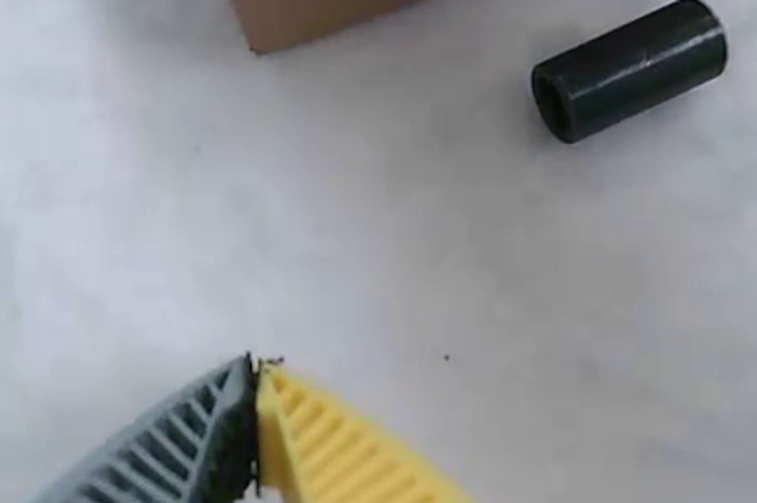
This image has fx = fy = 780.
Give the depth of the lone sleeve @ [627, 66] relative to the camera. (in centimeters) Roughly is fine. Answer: 16
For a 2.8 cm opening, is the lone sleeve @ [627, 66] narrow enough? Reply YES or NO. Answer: YES
